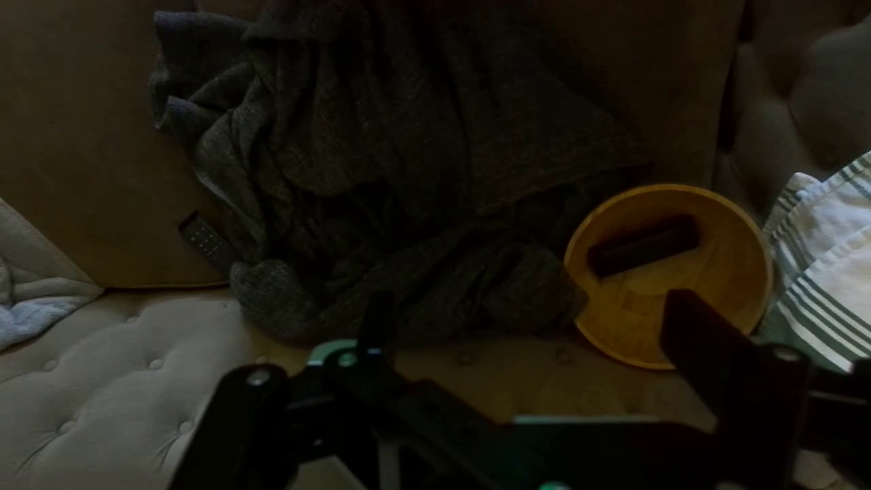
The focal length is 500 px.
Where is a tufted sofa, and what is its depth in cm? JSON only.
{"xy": [122, 381], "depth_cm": 75.7}
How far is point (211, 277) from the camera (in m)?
0.863
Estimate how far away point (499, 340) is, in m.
0.810
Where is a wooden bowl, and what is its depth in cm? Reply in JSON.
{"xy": [727, 279], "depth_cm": 73.8}
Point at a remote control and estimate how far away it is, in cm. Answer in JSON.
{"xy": [206, 242], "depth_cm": 81.7}
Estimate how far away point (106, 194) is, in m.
0.783
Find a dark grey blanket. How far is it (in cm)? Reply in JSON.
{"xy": [381, 150], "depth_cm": 69.7}
